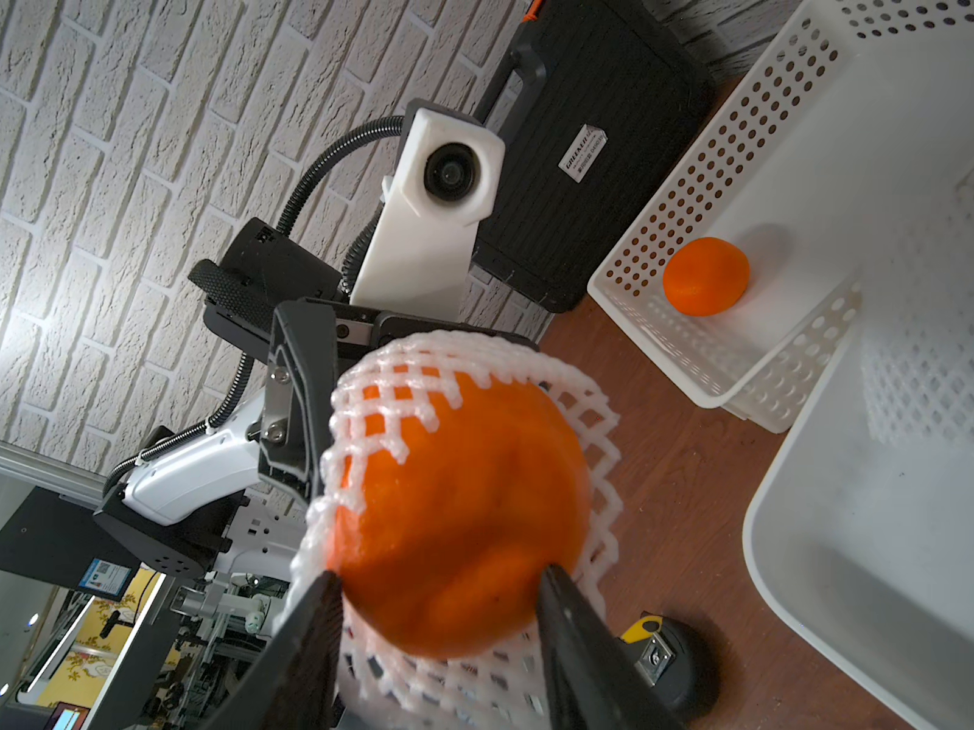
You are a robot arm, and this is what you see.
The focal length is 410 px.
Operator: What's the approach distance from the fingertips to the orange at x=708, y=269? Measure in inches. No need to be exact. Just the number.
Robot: 13
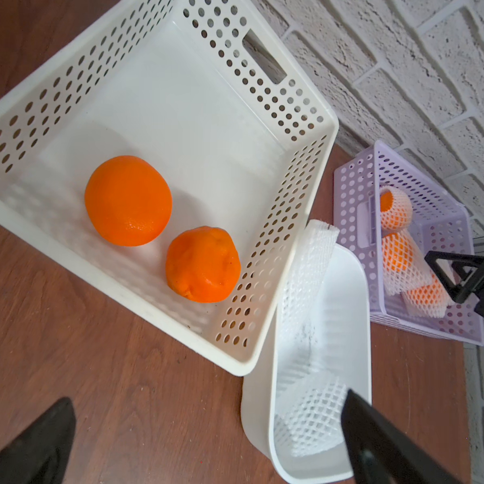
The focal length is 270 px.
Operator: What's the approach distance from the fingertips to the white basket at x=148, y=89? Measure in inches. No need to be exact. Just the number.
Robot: 12
